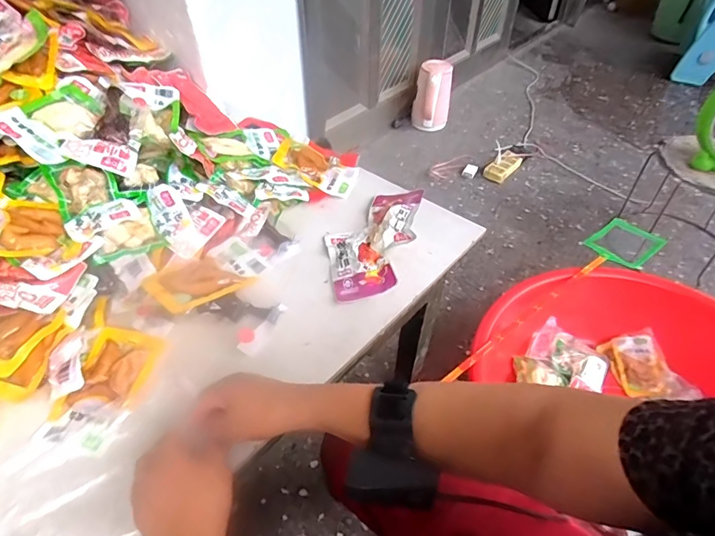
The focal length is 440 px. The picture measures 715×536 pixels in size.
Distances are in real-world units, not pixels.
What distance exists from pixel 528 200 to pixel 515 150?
261mm

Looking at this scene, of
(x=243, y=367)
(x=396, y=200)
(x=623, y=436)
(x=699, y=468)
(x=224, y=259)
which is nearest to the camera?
(x=699, y=468)

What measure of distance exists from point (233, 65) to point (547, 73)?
1.656 m

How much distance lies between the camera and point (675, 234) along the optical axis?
53.29 inches

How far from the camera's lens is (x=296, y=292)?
1.855 ft

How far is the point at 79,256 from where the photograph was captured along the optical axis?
513mm

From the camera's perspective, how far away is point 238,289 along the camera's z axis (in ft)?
1.781

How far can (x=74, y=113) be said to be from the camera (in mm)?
568

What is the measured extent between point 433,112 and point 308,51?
0.595 m

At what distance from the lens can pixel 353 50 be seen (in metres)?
1.489

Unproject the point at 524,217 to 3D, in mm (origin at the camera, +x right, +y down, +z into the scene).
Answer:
(543, -163, 1424)

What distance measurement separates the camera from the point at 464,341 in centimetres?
108.5

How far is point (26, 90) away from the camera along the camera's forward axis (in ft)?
1.883

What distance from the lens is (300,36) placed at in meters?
1.312

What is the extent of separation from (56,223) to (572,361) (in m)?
0.999

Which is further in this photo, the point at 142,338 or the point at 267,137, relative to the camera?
the point at 267,137

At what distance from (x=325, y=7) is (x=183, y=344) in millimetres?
1199

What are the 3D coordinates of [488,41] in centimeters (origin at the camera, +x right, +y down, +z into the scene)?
(65.1, -112.3, 217.0)

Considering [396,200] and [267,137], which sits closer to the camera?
[396,200]

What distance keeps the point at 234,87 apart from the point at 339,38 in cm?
39.0

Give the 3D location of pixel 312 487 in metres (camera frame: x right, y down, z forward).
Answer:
(-0.087, 0.424, 0.844)

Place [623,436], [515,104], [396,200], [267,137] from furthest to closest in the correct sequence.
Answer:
[515,104] > [267,137] > [396,200] > [623,436]

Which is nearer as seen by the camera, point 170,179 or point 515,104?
point 170,179
